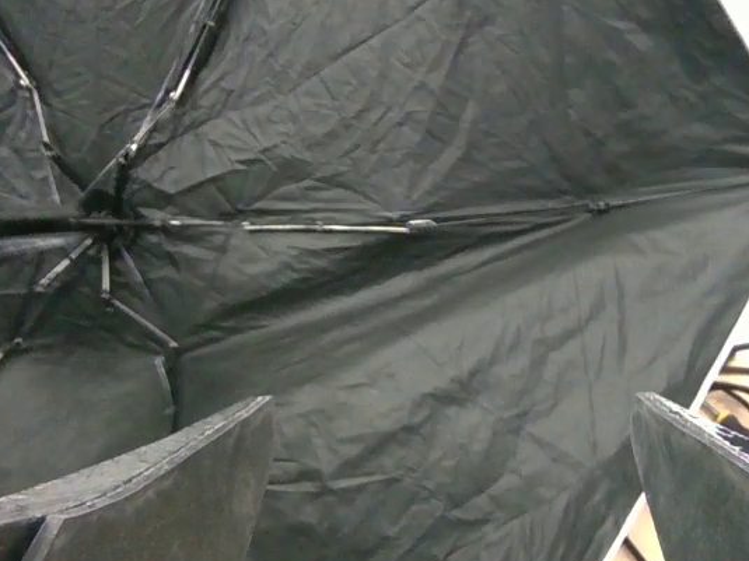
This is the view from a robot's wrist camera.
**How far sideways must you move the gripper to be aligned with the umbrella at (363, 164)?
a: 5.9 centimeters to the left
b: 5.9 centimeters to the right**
a

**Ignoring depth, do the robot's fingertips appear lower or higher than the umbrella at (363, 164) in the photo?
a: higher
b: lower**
b

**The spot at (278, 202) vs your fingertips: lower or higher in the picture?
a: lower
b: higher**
b

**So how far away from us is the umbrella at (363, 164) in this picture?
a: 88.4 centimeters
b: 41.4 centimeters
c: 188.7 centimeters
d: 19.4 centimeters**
b

